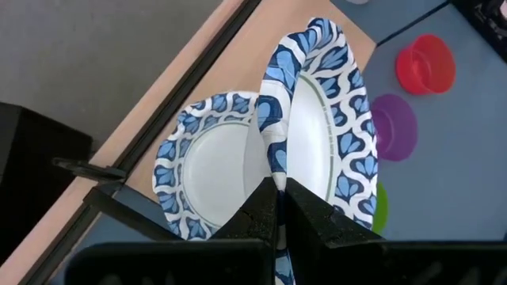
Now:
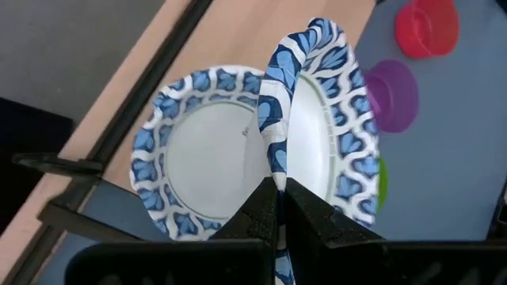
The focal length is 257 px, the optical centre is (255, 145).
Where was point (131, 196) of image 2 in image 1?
[149, 202]
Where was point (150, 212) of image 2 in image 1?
[166, 214]
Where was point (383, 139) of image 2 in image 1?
[382, 165]
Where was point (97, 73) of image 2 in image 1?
[120, 95]
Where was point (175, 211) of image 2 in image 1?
[187, 216]
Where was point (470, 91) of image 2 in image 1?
[469, 127]
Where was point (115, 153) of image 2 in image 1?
[138, 162]
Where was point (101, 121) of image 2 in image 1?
[128, 134]
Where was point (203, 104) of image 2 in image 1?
[219, 123]
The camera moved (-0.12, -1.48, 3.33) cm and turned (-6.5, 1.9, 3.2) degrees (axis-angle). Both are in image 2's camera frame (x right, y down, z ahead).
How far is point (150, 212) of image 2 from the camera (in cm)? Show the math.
In image 1: (166, 214)
Lens distortion: small
With the camera's turn undone = (166, 214) rotated by (6.5, -1.9, -3.2) degrees = (162, 189)
Disparity in y = 189 − 212 = -23 px
Pixels from centre = 189 − 145 = 44 px
Depth = (focal length × move down − pixels from centre × move ahead) / disparity = (257 × (-1.48) − 44 × 3.33) / (-23) = (-380.36 − 146.52) / (-23) = -526.88 / (-23) = 22.9 cm
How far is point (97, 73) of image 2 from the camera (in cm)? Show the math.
In image 1: (120, 95)
Lens distortion: small
With the camera's turn undone = (120, 95) rotated by (6.5, -1.9, -3.2) degrees = (101, 71)
Disparity in x = 101 − 97 = 4 px, too small to triangulate
Depth by eye ≈ 111.9 cm
